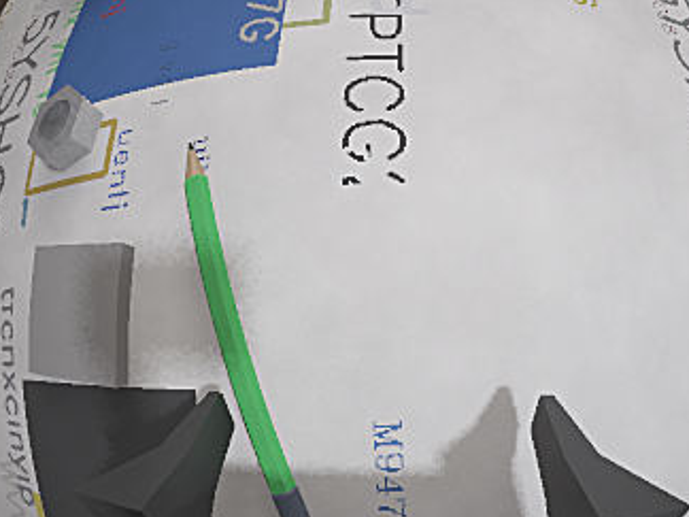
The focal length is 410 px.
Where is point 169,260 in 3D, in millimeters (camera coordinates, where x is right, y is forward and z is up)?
(-67, 147, 0)

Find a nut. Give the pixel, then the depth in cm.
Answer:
[75,132], 14.7 cm

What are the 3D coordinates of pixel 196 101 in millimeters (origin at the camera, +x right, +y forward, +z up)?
(-64, 159, 66)

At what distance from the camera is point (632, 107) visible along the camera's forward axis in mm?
140

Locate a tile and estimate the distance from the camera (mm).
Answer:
(81, 313), 139 mm

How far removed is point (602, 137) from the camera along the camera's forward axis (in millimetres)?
139

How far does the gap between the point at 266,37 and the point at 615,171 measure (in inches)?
6.15

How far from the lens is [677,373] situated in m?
0.119

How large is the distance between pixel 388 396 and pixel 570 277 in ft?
0.256

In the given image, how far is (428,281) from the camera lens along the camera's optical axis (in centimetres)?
13.6

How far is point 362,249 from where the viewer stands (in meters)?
0.140

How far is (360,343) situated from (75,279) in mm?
117

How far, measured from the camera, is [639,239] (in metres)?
0.130

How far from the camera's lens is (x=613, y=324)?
126mm

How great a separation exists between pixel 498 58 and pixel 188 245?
143 mm

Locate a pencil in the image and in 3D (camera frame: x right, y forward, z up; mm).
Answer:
(239, 347), at (-35, 130, -28)

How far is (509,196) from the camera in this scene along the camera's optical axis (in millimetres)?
138
